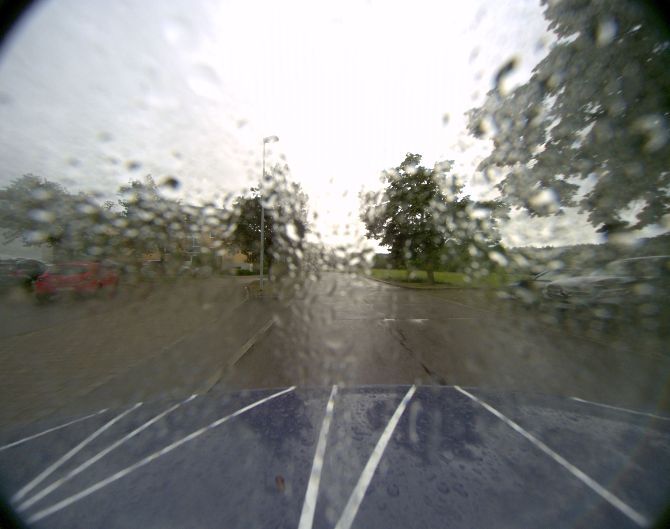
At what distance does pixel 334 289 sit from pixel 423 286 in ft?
19.9

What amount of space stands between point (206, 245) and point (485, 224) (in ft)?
118

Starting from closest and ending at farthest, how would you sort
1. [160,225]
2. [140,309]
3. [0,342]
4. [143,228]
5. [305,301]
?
[0,342]
[140,309]
[305,301]
[143,228]
[160,225]

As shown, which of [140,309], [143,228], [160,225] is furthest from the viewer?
[160,225]

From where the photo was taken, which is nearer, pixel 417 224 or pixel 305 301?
pixel 305 301

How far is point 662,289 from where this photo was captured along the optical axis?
15.6 ft

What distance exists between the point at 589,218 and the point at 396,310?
6.77 metres

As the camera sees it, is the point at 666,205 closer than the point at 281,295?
Yes

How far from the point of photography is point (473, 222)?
1449cm

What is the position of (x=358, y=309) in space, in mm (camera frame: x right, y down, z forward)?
(814, 1526, 8506)

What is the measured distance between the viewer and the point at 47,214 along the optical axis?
52.1 feet

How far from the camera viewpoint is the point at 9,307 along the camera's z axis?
8.61 metres

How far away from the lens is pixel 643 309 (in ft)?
15.4

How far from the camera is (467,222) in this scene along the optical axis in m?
15.4

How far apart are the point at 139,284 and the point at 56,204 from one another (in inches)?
378

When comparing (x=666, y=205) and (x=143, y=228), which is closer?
(x=666, y=205)

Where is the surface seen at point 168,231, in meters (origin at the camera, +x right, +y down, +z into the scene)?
(-12.36, -2.59, 17.34)

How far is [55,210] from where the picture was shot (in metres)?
16.7

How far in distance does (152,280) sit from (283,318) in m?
15.2

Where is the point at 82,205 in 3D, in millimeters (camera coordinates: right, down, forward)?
(-20083, -4913, 18649)

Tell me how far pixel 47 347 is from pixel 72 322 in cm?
256

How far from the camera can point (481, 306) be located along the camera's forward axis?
29.8 ft

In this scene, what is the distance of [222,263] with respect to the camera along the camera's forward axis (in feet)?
107
